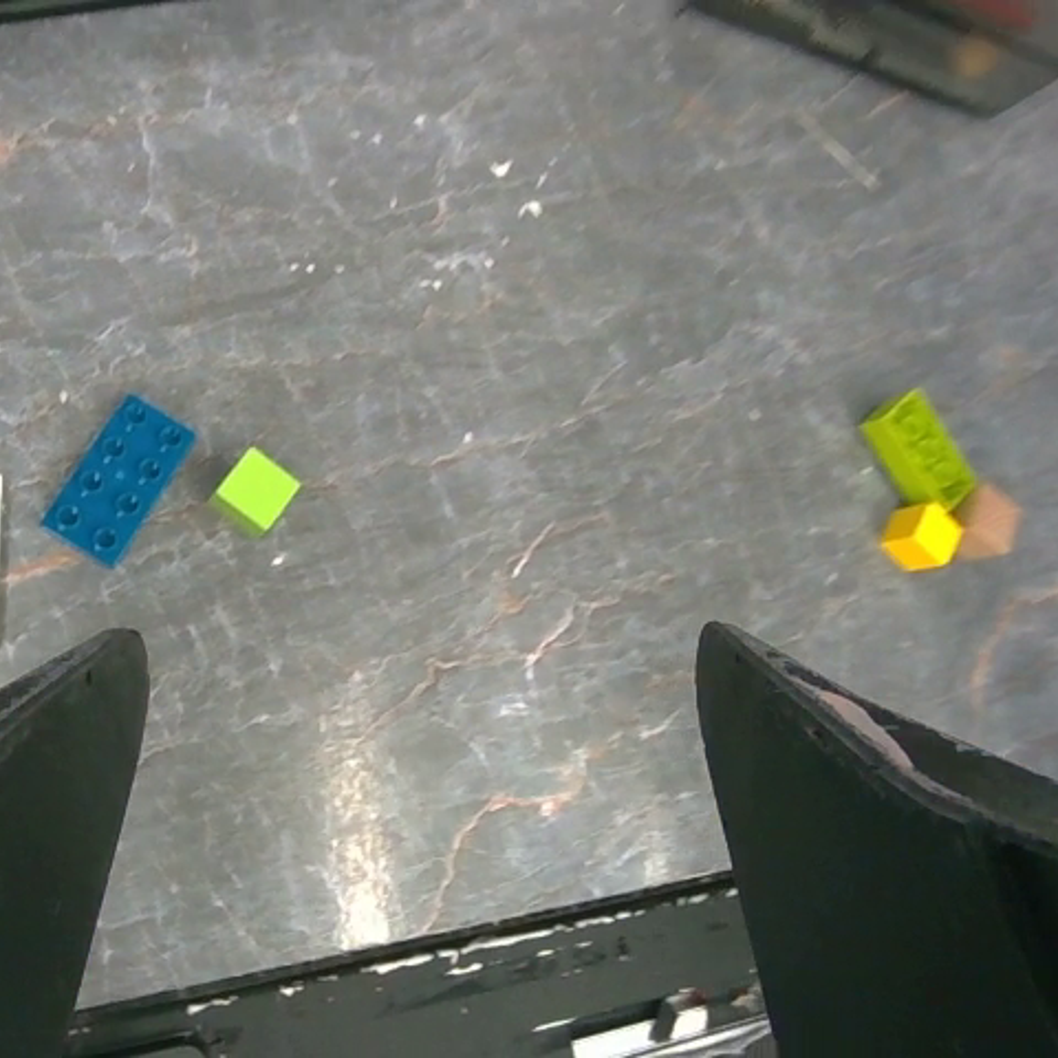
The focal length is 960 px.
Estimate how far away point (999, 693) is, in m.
0.54
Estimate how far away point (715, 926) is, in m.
0.44
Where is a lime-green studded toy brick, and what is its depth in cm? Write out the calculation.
Position in the image: (254, 490)
Edges: (233, 522), (276, 466)
Size in pixels = √((276 - 233)² + (522 - 466)²) = 71 px
Real size ≈ 2.8 cm
Depth = focal length · real size / size in pixels = 960 · 2.8 / 71 = 37.9 cm
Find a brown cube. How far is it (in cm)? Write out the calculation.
Position in the image: (988, 512)
Edges: (987, 483), (987, 556)
Size in pixels = 556 - 483 = 73 px
Real size ≈ 4.0 cm
Depth = focal length · real size / size in pixels = 960 · 4.0 / 73 = 52.6 cm
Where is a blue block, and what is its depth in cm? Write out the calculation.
Position in the image: (137, 450)
Edges: (75, 548), (162, 412)
Size in pixels = √((162 - 75)² + (548 - 412)²) = 161 px
Real size ≈ 6.3 cm
Depth = focal length · real size / size in pixels = 960 · 6.3 / 161 = 37.6 cm
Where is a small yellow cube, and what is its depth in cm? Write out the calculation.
Position in the image: (924, 530)
Edges: (897, 511), (946, 561)
Size in pixels = √((946 - 897)² + (561 - 511)²) = 70 px
Real size ≈ 3.6 cm
Depth = focal length · real size / size in pixels = 960 · 3.6 / 70 = 49.4 cm
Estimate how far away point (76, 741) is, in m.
0.12
